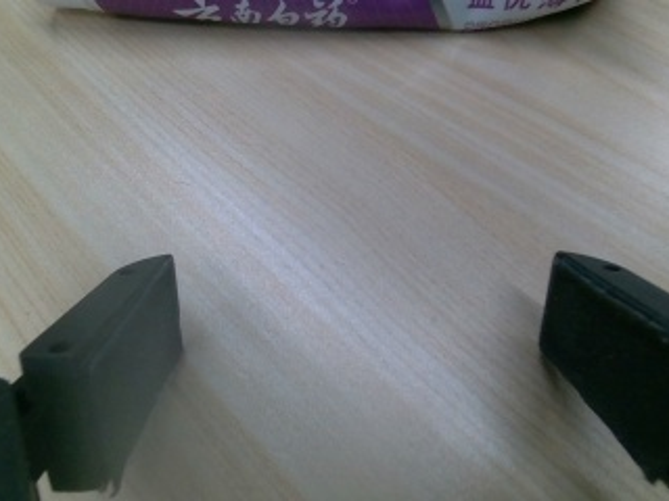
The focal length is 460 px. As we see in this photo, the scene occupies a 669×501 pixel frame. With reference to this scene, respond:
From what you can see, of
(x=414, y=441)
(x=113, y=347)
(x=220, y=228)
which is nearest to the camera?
(x=113, y=347)

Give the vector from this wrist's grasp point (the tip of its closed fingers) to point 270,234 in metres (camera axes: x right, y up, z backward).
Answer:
(-0.021, 0.010, -0.002)

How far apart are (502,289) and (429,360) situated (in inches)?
1.01

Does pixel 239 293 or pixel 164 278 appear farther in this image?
pixel 239 293

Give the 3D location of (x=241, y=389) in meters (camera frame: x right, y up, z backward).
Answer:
(-0.020, -0.030, -0.096)

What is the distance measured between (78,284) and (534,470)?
0.108m

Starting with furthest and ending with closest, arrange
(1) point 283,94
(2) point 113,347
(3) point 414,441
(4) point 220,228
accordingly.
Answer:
1. (1) point 283,94
2. (4) point 220,228
3. (3) point 414,441
4. (2) point 113,347

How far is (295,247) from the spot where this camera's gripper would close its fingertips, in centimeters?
1.6

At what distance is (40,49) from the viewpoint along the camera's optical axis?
14.4 centimetres

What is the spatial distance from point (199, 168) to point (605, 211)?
0.354 ft

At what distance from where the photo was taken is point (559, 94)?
0.139m

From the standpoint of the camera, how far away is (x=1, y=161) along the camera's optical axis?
0.402 feet

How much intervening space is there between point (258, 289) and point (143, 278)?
34 mm

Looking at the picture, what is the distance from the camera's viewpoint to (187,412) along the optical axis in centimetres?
9.3

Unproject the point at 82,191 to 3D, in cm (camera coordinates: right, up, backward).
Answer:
(-6.7, 1.6, -11.9)

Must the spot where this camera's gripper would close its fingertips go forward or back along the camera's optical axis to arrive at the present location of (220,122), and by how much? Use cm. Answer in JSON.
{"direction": "forward", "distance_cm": 1.8}

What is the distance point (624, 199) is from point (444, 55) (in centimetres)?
6.8

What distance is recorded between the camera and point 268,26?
0.151 metres

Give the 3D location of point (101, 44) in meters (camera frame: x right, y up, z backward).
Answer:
(-0.077, 0.068, -0.146)

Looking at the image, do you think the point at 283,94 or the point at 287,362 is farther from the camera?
the point at 283,94

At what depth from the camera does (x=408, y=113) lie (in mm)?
134

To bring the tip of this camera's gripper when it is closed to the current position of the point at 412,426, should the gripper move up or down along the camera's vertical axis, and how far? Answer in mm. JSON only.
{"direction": "down", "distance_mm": 30}

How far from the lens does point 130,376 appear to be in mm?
67

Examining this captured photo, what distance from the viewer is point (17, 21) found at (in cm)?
15.1

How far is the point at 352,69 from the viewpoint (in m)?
0.142

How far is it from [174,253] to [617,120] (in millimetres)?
130

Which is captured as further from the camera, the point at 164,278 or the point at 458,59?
the point at 458,59
